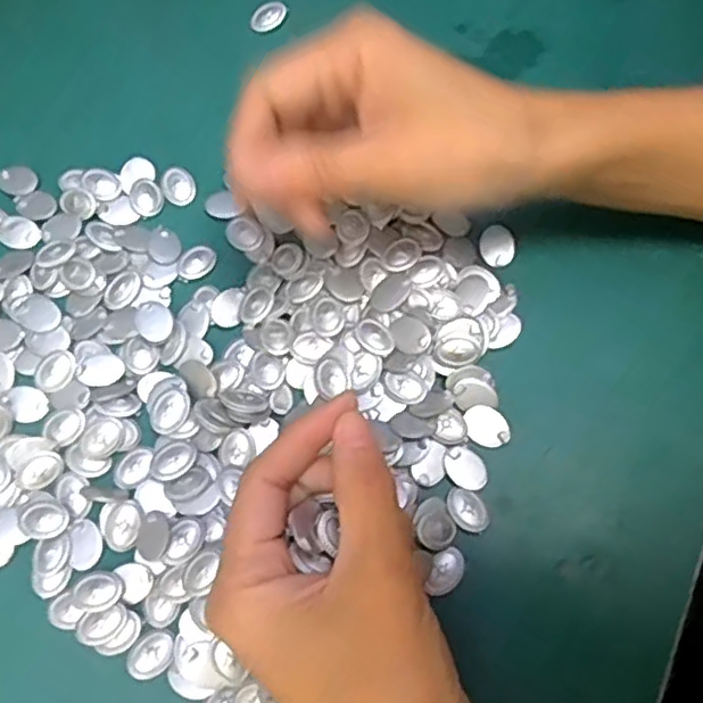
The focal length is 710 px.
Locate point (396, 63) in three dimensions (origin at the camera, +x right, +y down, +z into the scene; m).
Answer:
(0.014, -0.092, 0.227)

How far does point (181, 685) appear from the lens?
26.1 cm

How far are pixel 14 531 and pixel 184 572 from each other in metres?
0.071

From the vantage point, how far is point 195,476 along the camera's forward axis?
0.924 ft

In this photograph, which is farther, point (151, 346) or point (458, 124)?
point (151, 346)

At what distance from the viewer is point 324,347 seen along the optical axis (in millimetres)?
296

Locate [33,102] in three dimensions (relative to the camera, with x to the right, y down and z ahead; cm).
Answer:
(-16.0, -12.5, 35.9)

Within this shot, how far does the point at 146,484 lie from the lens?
0.288 meters

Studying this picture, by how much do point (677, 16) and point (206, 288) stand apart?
0.293 metres

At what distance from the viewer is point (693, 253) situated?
324 millimetres

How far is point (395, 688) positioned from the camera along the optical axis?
18.7 centimetres

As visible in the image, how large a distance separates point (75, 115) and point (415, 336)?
0.206 m

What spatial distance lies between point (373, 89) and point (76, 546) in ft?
0.669

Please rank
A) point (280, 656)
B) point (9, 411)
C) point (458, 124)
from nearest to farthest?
point (280, 656)
point (458, 124)
point (9, 411)

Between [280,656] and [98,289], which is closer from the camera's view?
[280,656]

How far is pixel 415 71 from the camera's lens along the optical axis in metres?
0.227

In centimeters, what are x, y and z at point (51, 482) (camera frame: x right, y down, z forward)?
(-12.1, 5.3, 28.7)

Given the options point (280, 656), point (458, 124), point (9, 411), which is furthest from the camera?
point (9, 411)

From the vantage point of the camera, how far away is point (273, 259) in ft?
1.039

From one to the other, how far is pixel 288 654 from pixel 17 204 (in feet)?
0.797

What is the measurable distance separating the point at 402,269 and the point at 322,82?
97 mm

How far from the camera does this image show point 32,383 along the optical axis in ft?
0.981

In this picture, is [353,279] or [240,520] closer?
[240,520]
